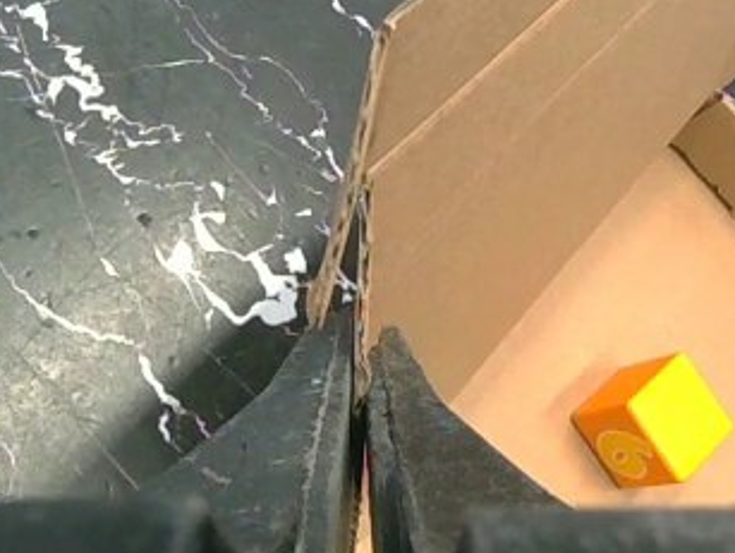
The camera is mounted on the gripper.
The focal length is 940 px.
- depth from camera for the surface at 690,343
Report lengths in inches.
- 12.6 inches.
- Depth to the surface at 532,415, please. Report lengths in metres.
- 0.290 metres.
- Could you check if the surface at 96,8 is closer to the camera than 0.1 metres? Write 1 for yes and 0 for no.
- 0
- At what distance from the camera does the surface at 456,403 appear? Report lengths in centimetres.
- 28.0 centimetres.
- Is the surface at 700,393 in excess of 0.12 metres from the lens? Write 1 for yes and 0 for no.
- 1
